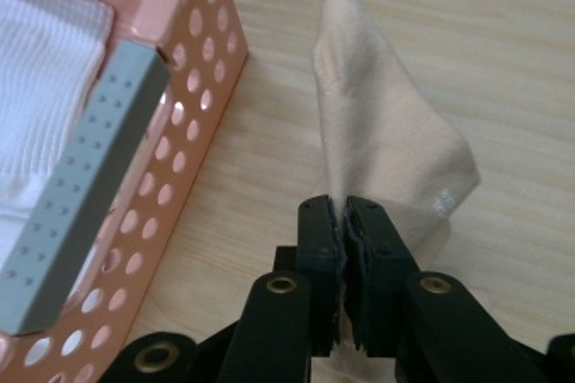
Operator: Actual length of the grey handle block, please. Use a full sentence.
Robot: The estimate for the length of the grey handle block is 3.0 in.
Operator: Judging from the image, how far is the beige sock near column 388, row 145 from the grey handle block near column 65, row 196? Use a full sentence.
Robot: The actual distance between the beige sock and the grey handle block is close to 3.9 in.
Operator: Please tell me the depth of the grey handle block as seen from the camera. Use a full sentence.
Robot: In camera coordinates, the grey handle block has a depth of 3.5 in.
